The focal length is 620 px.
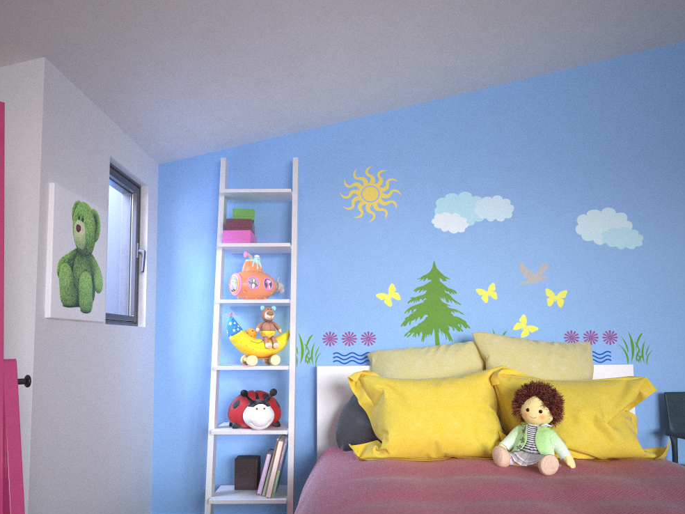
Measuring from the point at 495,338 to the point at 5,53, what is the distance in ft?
7.24

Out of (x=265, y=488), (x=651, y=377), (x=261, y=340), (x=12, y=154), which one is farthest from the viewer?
(x=651, y=377)

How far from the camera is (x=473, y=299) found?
3.12m

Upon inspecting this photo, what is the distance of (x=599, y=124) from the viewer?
324 cm

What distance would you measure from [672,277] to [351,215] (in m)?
1.66

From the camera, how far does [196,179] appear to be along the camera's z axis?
10.5 ft

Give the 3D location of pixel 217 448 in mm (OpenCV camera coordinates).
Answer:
(-622, 950, 3021)

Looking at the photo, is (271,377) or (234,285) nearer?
(234,285)

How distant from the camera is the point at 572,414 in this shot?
2337 mm

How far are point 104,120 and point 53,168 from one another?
1.71 ft

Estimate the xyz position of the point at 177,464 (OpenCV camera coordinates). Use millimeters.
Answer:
(-821, 1031, 3011)

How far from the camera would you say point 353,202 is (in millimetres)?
3188

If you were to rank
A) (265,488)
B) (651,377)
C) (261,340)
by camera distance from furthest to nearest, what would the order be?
(651,377), (261,340), (265,488)

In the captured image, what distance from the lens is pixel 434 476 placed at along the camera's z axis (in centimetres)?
211

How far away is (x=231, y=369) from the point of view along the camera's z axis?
2.77 meters

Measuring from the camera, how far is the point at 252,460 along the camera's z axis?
281 cm

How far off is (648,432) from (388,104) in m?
2.09

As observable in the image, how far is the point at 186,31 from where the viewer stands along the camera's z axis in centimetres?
208

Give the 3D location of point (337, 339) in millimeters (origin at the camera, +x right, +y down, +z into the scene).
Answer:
(-23, 416, 3091)

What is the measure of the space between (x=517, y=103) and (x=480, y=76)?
297 millimetres

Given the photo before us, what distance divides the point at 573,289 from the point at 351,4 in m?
1.81

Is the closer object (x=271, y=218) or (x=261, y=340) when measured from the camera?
(x=261, y=340)

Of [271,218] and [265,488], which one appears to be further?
[271,218]
